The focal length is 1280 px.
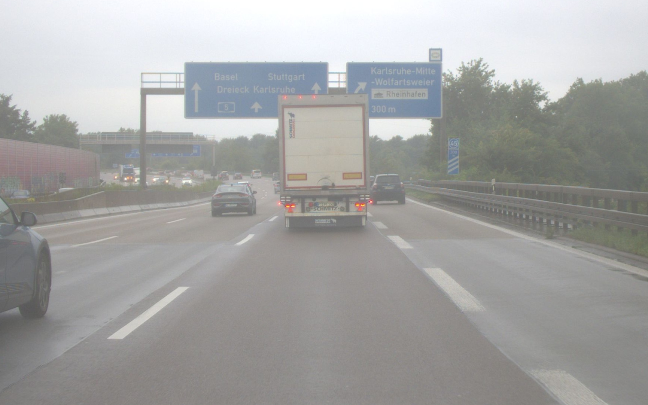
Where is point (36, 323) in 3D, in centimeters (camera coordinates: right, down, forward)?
(-315, 131, 1405)

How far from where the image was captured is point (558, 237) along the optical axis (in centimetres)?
3125

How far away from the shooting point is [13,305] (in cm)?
1262

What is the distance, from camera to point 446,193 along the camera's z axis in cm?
7220

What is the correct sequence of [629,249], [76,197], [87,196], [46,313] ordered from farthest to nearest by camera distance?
[87,196] > [76,197] > [629,249] > [46,313]

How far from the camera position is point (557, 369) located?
1054cm

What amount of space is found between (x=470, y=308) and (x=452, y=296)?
155cm

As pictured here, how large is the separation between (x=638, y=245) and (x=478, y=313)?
1116 centimetres

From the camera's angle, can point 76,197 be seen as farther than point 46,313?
Yes

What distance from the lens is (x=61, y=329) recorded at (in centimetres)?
1332

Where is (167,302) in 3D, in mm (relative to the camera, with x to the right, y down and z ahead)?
(-1993, 1267, 16396)

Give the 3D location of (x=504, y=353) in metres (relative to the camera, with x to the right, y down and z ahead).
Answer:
(1.62, 1.34, 11.50)

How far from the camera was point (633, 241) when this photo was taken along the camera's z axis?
25.8m

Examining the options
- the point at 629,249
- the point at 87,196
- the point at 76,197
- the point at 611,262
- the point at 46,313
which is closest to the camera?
the point at 46,313

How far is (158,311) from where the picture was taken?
15.0 metres

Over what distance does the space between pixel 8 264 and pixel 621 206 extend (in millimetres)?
19290

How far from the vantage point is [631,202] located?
90.8ft

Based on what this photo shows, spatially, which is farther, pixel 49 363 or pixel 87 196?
pixel 87 196

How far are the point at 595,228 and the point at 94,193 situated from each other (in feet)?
116

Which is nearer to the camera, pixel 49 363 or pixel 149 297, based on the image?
pixel 49 363

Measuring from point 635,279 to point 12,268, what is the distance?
1043 centimetres

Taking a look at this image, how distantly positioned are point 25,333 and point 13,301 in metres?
0.49

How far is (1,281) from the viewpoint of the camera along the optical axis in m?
12.0
